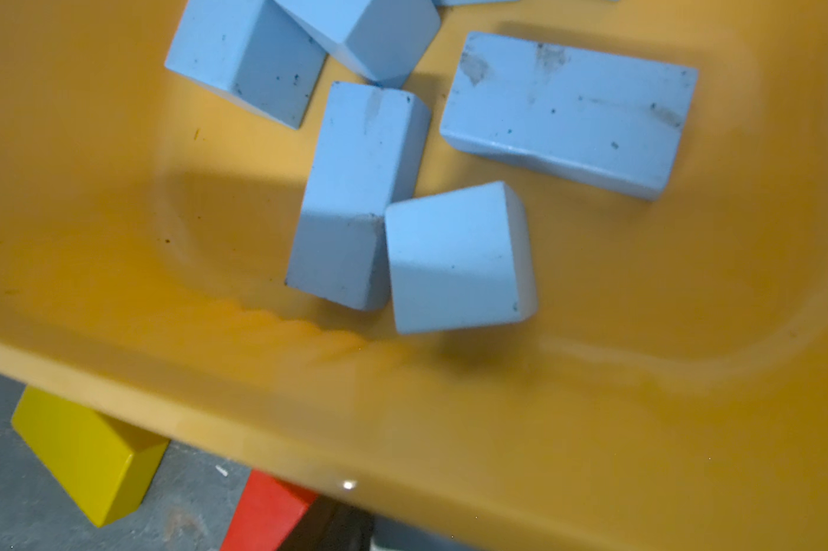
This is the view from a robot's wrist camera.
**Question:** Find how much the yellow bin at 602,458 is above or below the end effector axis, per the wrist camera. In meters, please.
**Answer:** up 0.030 metres

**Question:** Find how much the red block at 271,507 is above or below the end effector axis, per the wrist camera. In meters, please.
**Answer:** down 0.014 metres

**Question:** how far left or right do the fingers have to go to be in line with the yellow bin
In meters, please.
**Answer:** right 0.020 metres

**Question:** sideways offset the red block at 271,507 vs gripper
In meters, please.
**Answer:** left 0.052 metres

